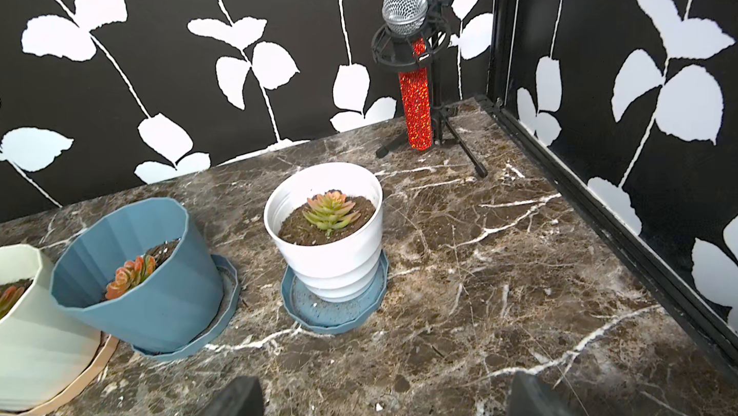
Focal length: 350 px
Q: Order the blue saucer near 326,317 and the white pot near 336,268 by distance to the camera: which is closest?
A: white pot
